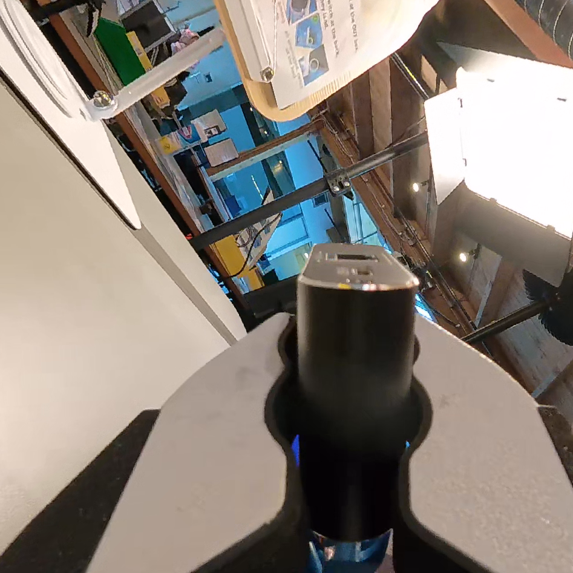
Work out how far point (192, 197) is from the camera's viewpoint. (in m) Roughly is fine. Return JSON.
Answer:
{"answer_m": 2.8}
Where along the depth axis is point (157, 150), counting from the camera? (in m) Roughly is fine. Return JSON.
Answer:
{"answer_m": 2.2}
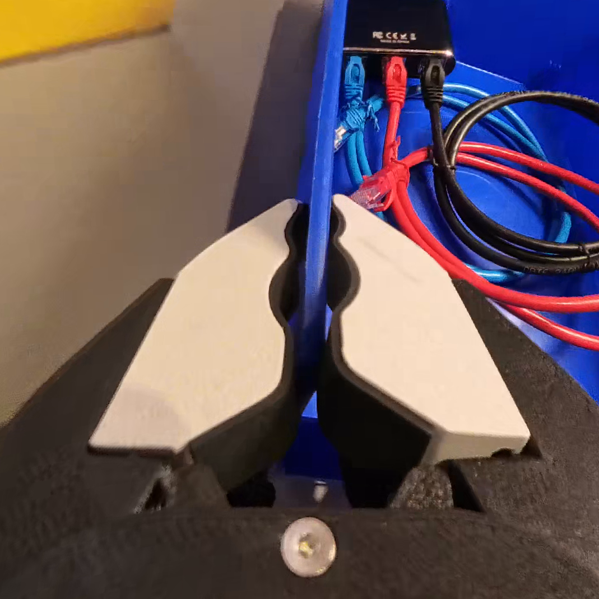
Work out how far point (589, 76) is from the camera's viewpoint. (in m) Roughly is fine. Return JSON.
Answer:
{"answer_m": 0.3}
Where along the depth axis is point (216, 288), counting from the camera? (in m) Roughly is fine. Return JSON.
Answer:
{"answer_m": 0.1}
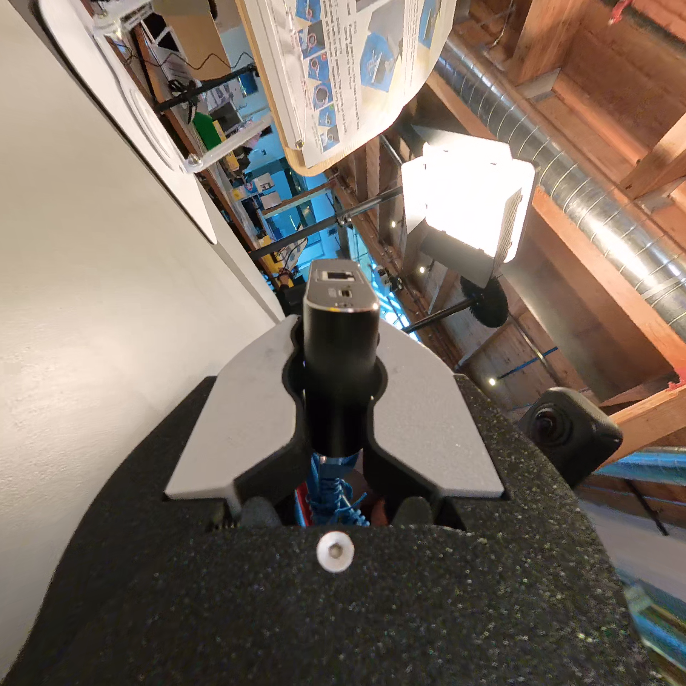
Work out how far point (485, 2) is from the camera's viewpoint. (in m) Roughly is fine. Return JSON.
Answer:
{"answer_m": 2.7}
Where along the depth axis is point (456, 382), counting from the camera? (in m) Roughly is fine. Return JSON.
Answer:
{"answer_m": 0.1}
